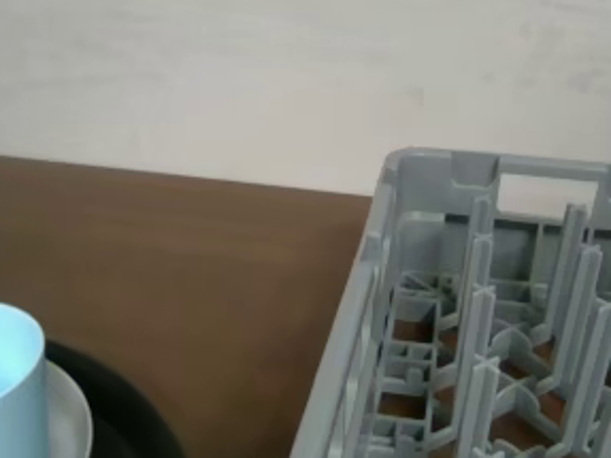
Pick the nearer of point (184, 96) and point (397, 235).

point (397, 235)

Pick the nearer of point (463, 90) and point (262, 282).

point (262, 282)

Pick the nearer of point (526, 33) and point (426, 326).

point (426, 326)

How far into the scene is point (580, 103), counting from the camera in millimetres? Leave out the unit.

561

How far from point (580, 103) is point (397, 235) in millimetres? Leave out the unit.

229

